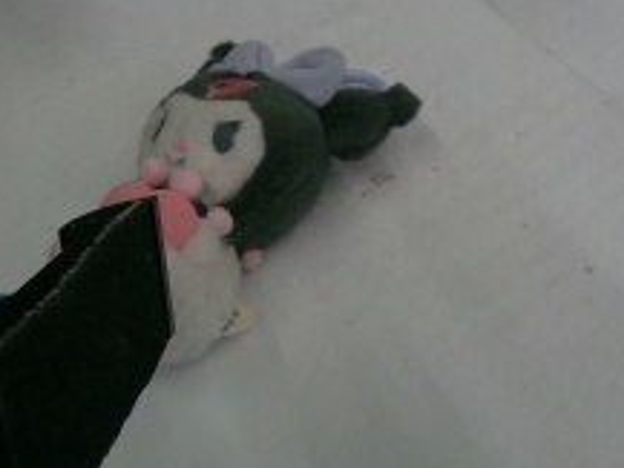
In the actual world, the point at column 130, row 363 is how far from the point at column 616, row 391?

154 millimeters.

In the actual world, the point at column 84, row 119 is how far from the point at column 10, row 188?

43 millimeters.

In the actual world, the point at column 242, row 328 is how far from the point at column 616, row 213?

137 millimeters.

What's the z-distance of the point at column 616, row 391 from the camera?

183 millimeters.

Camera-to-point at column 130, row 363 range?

86 millimeters.

